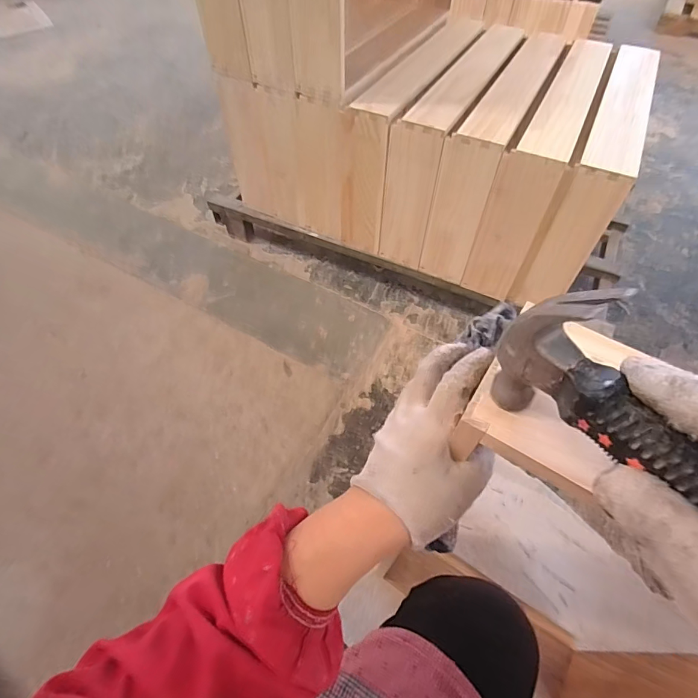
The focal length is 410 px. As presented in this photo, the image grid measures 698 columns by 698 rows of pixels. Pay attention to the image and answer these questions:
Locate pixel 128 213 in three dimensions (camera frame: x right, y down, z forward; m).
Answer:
(-0.778, -0.479, 1.452)

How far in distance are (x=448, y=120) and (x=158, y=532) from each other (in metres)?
1.044

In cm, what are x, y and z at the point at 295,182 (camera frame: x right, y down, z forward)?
(-14.7, -46.0, 113.8)

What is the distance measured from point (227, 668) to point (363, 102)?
3.177ft

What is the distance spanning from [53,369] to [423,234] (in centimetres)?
101.8

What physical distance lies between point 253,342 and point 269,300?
154 mm

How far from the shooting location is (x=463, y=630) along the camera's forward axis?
0.473m

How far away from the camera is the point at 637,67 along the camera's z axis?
3.531 feet

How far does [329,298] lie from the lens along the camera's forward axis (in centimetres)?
125.1

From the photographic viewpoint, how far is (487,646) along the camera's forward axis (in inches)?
18.18

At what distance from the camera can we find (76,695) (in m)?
0.240

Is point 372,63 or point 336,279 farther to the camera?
point 336,279

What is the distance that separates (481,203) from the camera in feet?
2.942

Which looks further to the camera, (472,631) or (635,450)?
(472,631)

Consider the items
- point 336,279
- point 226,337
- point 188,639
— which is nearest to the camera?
point 188,639

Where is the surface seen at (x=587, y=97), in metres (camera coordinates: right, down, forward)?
(0.553, -0.583, 0.955)

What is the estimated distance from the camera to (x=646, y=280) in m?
1.378

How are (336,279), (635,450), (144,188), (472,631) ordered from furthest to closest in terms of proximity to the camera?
(144,188) > (336,279) > (472,631) > (635,450)

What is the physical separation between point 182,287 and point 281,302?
331 mm

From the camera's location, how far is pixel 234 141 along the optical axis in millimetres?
1149

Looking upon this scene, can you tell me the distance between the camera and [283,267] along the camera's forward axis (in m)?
1.338

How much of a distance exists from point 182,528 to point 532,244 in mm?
972
